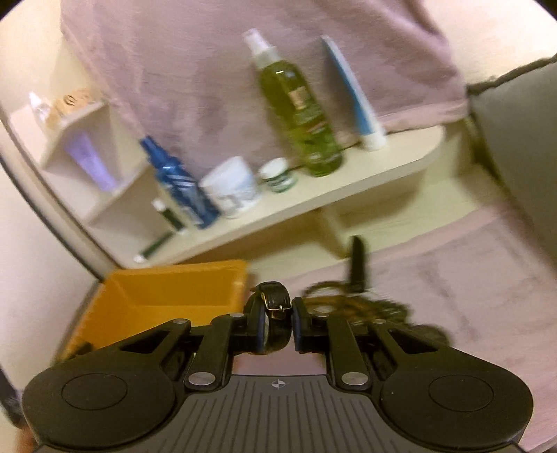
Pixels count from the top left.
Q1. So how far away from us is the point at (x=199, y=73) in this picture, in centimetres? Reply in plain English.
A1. In camera coordinates, the point at (x=199, y=73) has a depth of 25.6 cm.

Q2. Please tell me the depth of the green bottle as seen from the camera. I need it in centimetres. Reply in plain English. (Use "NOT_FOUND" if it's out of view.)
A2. The range from the camera to the green bottle is 24.5 cm.

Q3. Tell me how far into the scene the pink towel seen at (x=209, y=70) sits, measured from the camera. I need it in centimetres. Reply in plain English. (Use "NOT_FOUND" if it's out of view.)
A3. The pink towel seen at (x=209, y=70) appears at a camera distance of 25.4 cm.

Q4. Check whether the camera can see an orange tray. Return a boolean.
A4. True

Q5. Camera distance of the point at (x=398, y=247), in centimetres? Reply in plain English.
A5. The point at (x=398, y=247) has a depth from the camera of 28.1 cm.

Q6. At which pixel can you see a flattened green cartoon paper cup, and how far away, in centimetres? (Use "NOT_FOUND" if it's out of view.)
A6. NOT_FOUND

